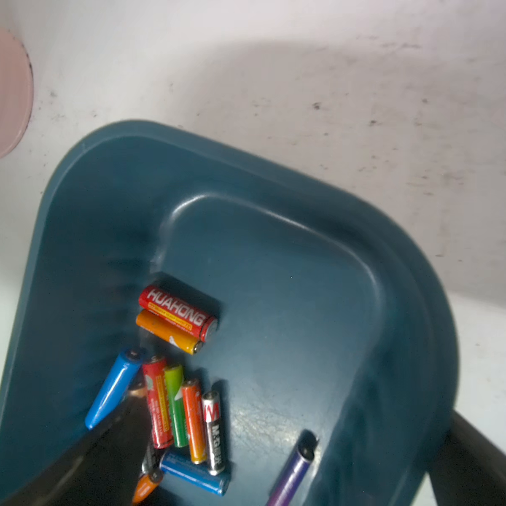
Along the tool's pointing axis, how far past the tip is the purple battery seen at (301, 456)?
1.2 in more.
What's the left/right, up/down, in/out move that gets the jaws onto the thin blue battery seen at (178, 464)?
It needs 2.4 in left, 3.9 in down and 1.5 in forward.
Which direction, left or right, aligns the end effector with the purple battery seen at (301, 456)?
right
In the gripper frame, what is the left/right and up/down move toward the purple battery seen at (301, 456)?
The in-plane displacement from the gripper axis to the purple battery seen at (301, 456) amounts to 0.5 in right and 2.9 in down.
